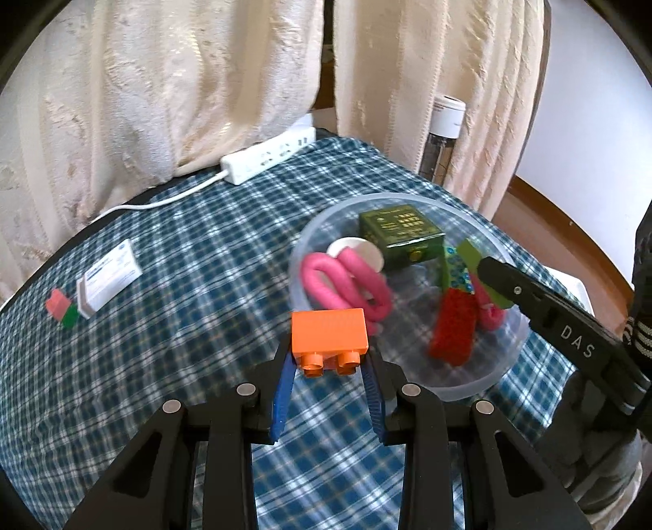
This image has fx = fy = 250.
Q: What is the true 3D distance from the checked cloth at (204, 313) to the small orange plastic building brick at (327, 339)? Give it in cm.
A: Roughly 15.6 cm.
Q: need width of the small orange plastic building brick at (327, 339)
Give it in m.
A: 0.031 m or so.
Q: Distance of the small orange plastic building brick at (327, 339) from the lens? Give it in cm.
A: Estimated at 9.9 cm.
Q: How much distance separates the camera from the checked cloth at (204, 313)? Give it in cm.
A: Its depth is about 20.8 cm.
